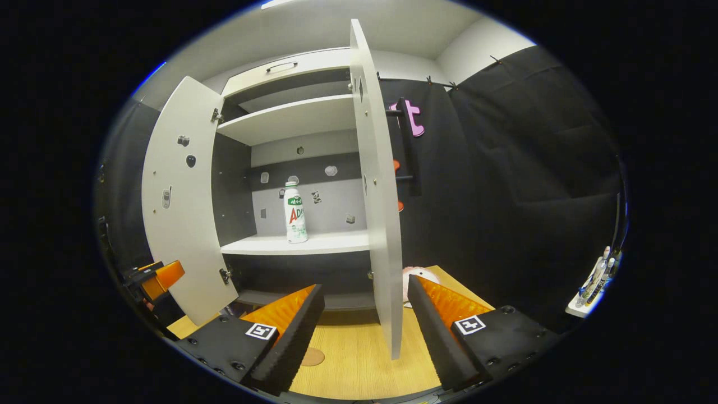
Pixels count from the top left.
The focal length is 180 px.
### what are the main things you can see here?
an open cabinet, a bottle, gripper fingers, a wooden surface, dark curtains

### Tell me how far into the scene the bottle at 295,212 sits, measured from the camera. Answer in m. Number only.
0.525

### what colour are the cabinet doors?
the cabinet doors are white.

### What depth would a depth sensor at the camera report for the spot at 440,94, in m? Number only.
0.903

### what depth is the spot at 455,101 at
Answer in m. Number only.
0.901

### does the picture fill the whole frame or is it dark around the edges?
it's a round fisheye view with black around the edges.

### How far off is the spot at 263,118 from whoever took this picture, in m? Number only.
0.432

